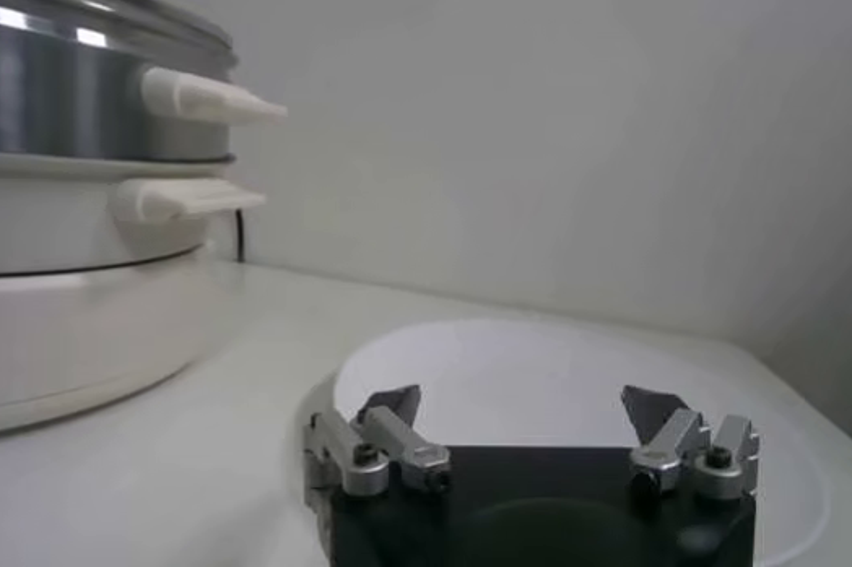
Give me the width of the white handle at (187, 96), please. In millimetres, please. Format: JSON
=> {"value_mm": 22}
